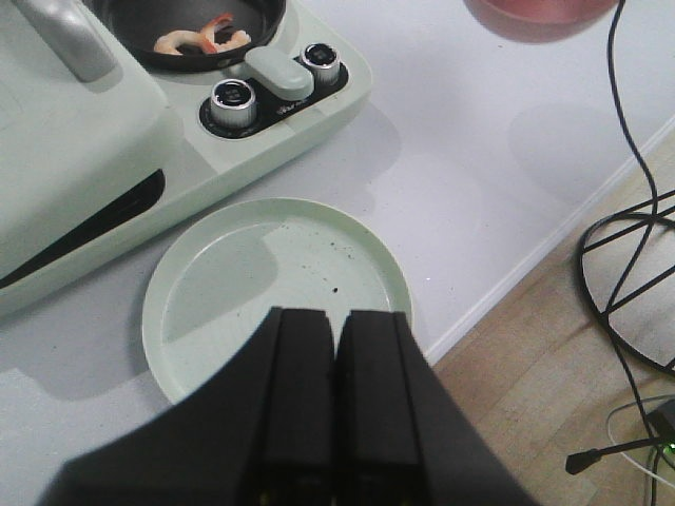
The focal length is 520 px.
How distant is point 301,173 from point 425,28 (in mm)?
256

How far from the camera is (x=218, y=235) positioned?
39.7 centimetres

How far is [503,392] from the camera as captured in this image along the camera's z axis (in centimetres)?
118.7

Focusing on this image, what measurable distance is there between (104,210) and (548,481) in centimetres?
110.8

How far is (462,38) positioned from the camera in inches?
22.91

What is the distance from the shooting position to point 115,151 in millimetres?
290

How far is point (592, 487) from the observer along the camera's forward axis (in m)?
1.104

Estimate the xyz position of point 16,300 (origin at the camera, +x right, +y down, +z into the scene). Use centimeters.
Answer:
(-19.6, 4.4, 31.8)

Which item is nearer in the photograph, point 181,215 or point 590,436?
point 181,215

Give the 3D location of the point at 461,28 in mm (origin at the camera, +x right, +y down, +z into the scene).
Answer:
(140, -228, 591)

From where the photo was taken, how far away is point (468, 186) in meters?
0.470

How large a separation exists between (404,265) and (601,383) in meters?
1.050

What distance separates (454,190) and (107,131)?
291 millimetres

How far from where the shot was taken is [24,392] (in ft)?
1.087

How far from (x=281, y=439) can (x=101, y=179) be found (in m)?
0.258

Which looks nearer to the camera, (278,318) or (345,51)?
(278,318)

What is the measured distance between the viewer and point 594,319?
4.321 ft

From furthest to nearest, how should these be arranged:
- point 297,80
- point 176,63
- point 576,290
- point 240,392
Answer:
point 576,290, point 176,63, point 297,80, point 240,392

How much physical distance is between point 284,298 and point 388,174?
15.7 centimetres

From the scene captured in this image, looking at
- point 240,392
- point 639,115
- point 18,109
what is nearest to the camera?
point 240,392

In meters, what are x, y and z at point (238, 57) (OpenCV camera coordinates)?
(-0.081, -0.140, 0.422)

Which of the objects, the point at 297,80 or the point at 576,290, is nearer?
the point at 297,80

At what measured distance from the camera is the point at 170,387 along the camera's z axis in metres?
0.327
